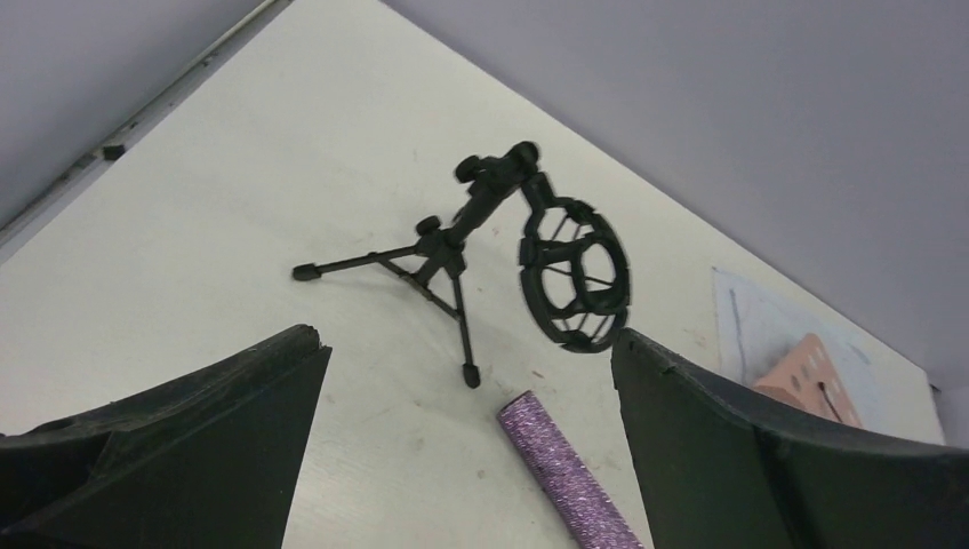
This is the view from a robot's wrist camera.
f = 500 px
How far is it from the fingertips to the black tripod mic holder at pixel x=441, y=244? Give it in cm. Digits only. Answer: 23
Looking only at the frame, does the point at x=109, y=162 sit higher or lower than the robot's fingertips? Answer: higher
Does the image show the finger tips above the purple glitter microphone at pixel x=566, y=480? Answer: yes
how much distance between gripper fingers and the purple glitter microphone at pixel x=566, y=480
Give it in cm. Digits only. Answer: 29
